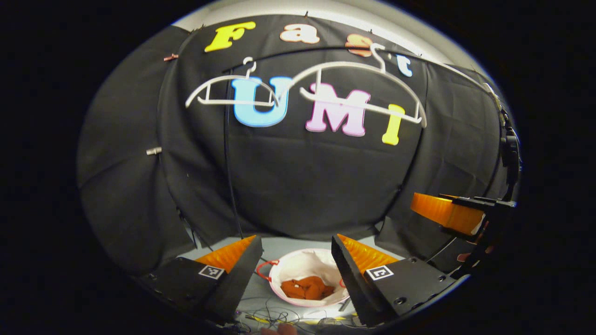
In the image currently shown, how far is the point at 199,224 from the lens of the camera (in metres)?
0.893

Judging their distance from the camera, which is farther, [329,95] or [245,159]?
[245,159]

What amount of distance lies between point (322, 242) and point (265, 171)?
876 millimetres

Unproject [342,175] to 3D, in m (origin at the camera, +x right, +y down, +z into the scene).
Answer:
(0.276, 0.045, 0.861)

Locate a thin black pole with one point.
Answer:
(229, 177)

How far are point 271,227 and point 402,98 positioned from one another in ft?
4.485

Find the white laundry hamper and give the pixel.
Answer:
[298,264]

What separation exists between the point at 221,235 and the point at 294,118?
1167 millimetres

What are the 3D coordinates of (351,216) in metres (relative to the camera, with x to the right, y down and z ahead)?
(0.418, 0.419, 1.036)

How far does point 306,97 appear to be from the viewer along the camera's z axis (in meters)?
0.677

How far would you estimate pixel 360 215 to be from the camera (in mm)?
1044

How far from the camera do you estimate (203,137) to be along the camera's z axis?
0.723 meters

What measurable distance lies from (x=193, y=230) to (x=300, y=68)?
1446 mm

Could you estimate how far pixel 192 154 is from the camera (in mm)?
743

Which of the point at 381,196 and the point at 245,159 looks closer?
the point at 245,159

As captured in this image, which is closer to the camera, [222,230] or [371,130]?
[371,130]

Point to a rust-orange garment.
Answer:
[307,288]

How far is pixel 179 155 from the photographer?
28.08 inches

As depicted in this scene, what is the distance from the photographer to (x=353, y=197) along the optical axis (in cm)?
94.7

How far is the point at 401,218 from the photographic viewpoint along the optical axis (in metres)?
1.002
